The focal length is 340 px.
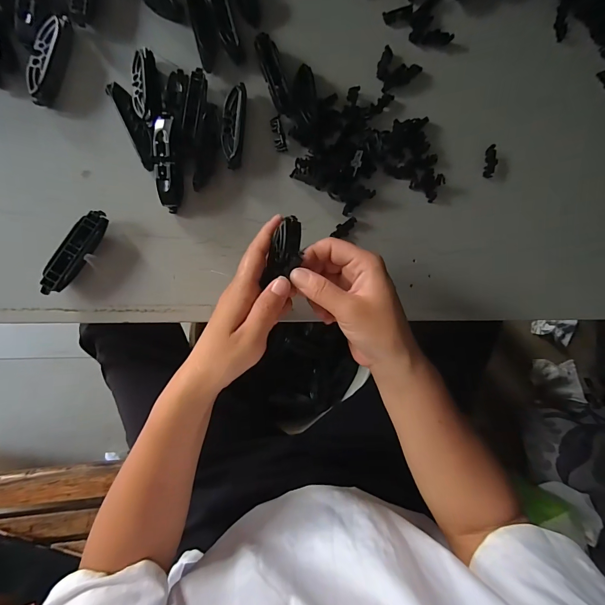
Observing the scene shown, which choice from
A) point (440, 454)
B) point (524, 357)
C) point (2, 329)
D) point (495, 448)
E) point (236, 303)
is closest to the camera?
point (236, 303)

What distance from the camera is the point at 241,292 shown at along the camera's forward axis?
0.262 metres

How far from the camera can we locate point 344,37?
357 millimetres

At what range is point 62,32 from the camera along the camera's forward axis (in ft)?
0.993

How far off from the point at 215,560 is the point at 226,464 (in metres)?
0.133

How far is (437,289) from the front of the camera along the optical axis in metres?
0.360

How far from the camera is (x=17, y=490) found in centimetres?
51.8

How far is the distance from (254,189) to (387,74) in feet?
0.624

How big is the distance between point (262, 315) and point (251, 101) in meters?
0.225

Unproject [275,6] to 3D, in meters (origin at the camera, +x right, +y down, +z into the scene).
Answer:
(-0.028, -0.300, 0.345)

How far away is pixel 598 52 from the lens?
40.7 centimetres

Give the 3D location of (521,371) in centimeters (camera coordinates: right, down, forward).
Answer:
(63.4, 19.9, 98.3)

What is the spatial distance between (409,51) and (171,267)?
0.337 m

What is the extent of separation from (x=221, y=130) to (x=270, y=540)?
389 mm

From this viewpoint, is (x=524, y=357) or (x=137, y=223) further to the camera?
(x=524, y=357)

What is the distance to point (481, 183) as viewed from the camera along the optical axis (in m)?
0.368

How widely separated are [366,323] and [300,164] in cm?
18.2

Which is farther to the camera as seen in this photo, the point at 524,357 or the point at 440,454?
the point at 524,357

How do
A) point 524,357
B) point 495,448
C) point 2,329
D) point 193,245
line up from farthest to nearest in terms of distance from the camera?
point 524,357 → point 2,329 → point 495,448 → point 193,245

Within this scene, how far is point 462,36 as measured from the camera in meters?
0.374

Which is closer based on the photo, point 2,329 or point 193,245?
point 193,245

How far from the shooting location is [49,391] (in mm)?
835

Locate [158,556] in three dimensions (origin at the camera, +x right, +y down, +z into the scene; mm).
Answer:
(-120, 212, 283)
